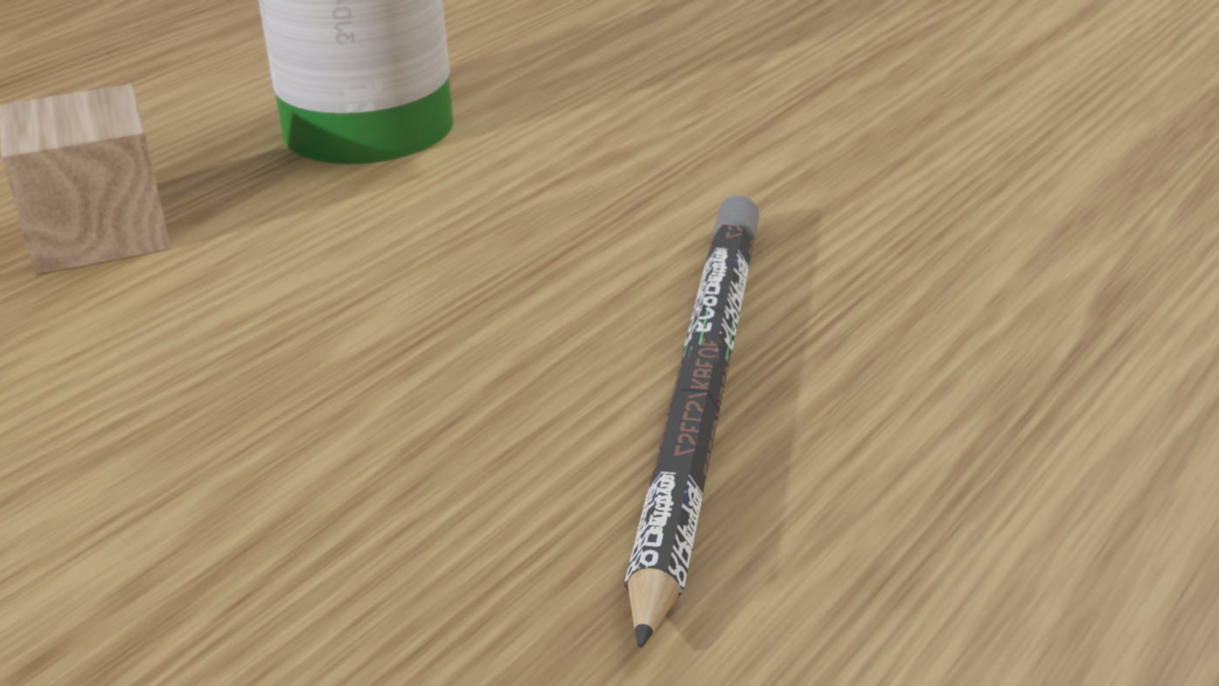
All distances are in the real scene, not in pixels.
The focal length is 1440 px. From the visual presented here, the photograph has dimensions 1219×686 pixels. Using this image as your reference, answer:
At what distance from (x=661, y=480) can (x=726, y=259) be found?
0.261 ft

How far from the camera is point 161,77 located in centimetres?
44.1

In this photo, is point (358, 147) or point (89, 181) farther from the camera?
point (358, 147)

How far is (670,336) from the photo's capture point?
0.309 meters

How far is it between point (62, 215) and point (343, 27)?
0.275ft

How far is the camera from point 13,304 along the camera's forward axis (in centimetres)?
32.9

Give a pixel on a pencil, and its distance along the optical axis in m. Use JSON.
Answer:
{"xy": [690, 423], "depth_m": 0.266}

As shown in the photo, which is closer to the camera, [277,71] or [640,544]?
[640,544]

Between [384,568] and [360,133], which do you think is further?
[360,133]

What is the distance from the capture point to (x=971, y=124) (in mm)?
394

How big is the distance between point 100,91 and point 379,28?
7.0 cm

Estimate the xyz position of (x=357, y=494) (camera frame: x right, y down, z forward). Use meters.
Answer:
(-0.047, 0.028, 0.267)

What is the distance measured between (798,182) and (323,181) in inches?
4.87

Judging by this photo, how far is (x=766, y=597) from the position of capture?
0.240m

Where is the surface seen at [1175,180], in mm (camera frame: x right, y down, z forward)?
(143, -41, 362)

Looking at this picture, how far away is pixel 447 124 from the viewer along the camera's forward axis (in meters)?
0.399

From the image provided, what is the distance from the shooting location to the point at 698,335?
292 mm

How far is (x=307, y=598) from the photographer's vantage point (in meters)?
0.243
